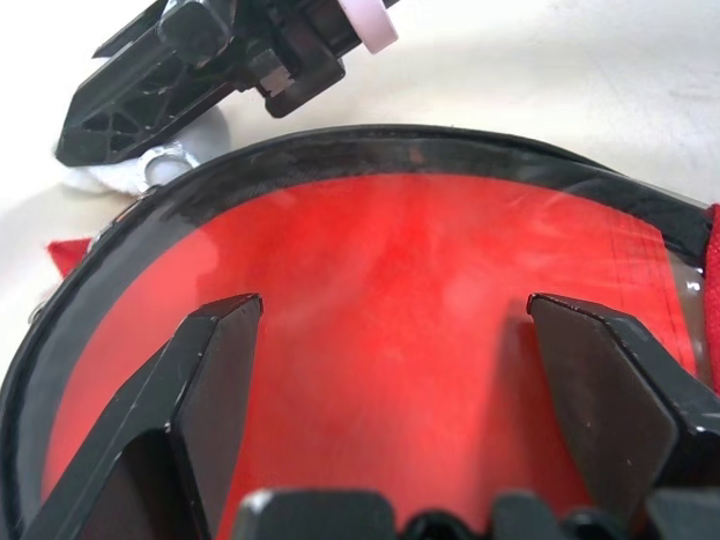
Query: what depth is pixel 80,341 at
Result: The depth is 4.6 in.
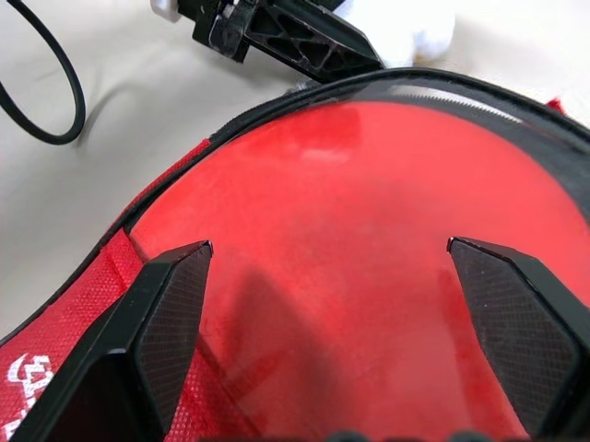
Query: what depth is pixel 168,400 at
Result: The depth is 2.8 in.
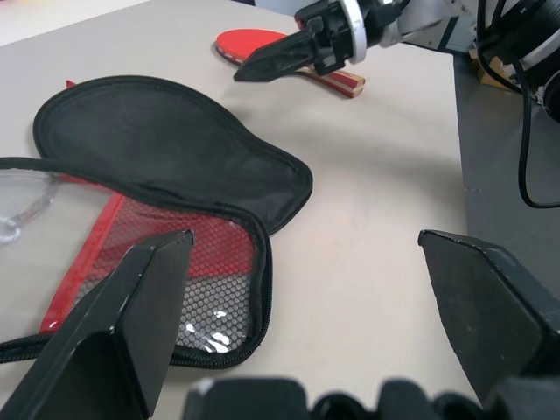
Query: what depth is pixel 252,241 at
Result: The depth is 10.0 in.
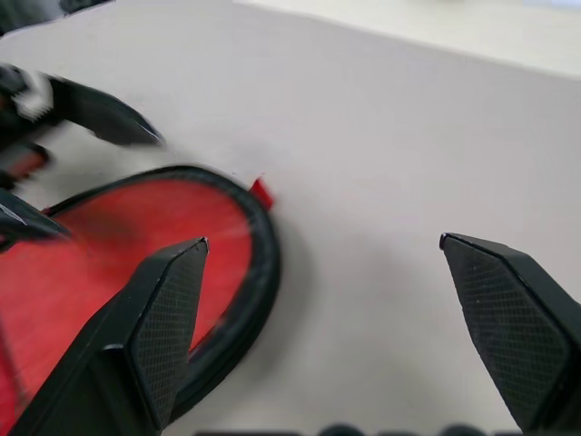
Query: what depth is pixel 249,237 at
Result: The depth is 8.4 in.
